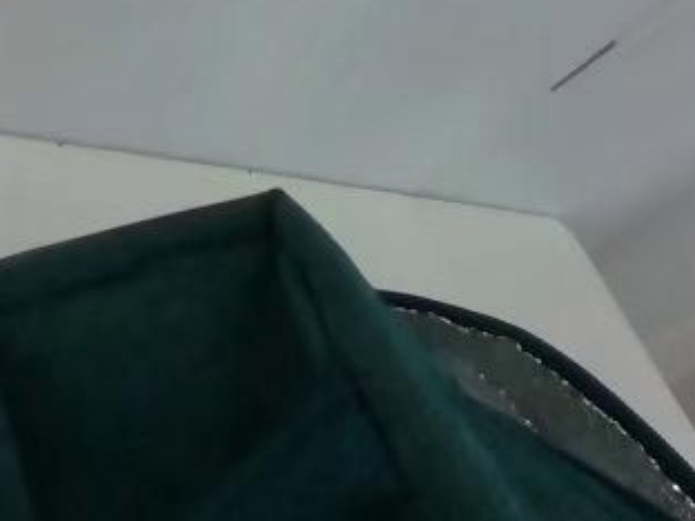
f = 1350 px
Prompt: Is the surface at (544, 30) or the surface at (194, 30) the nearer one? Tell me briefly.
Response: Closer: the surface at (194, 30)

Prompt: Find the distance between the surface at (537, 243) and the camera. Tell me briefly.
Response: 35.5 in or so.

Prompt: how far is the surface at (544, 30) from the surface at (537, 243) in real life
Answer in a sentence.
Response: It comes to 10.5 in.

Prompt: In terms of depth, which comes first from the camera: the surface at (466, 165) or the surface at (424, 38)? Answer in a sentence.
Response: The surface at (424, 38) is closer.

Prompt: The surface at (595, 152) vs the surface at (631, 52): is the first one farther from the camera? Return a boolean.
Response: true

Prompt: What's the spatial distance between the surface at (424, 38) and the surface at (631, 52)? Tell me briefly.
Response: Best guess: 6.5 in.

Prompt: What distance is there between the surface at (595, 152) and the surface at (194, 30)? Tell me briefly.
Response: roughly 15.6 in

